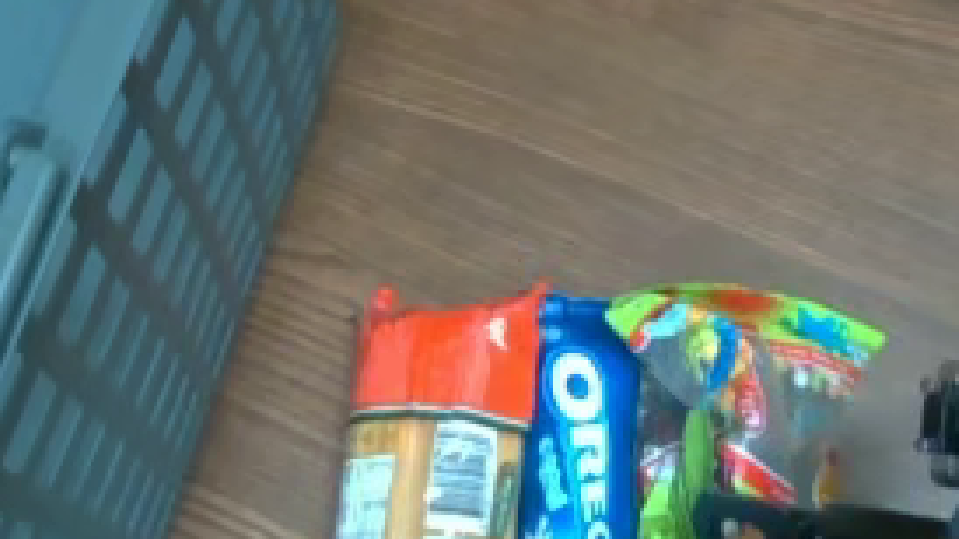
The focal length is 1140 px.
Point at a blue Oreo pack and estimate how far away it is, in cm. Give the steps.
Pixel: (575, 498)
Endpoints: (518, 522), (633, 528)
Apparent size = √((633 - 518)² + (528 - 522)²) = 115 px
Actual size ≈ 4.7 cm
Distance = focal length · actual size / apparent size = 1140 · 4.7 / 115 = 46.6 cm
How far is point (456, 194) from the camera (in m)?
0.537
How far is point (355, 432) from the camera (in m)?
0.475
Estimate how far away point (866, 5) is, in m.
0.564
